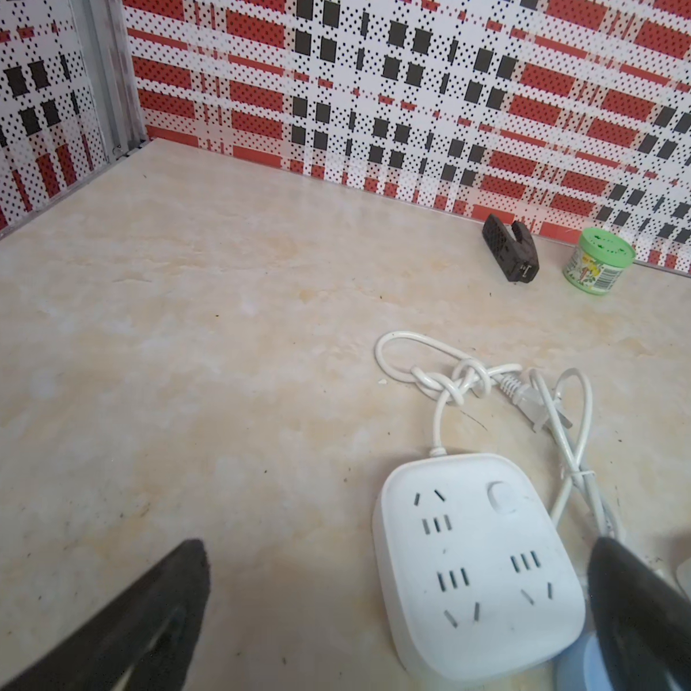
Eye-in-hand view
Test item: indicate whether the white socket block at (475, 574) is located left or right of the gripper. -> Right.
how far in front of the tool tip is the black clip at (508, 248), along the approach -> About 0.399m.
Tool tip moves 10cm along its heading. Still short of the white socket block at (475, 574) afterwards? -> No.
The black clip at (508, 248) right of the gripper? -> Yes.
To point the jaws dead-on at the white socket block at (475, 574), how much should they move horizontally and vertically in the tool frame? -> Right: 0.040m, down: 0.094m.
